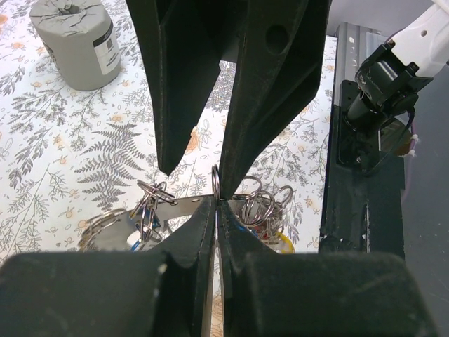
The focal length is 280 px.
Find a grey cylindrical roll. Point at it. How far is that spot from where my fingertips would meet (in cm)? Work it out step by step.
Where the fingertips would meet: at (216, 204), depth ≈ 14.9 cm
Grey cylindrical roll: at (75, 28), depth ≈ 39.3 cm
Forward = object depth − fingertip depth = 39.3 − 14.9 = 24.4 cm
Right of the fingertips ≈ -20.6 cm
Down from the fingertips ≈ -22.4 cm
Total distance = √(forward² + right² + down²) = √(24.4² + (-20.6)² + (-22.4)²) = 39.0 cm
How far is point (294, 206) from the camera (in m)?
0.414
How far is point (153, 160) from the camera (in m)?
0.429
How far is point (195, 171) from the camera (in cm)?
42.6
